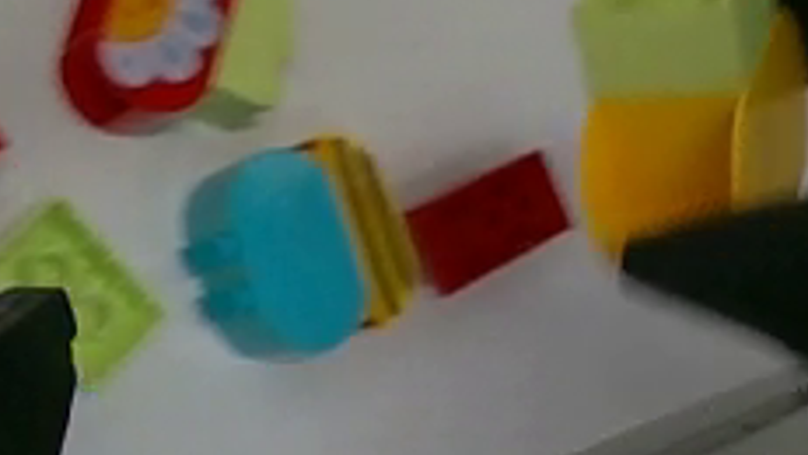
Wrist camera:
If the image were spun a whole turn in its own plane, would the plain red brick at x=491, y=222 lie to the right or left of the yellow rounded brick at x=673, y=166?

Left

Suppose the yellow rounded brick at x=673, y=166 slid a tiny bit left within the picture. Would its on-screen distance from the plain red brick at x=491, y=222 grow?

No

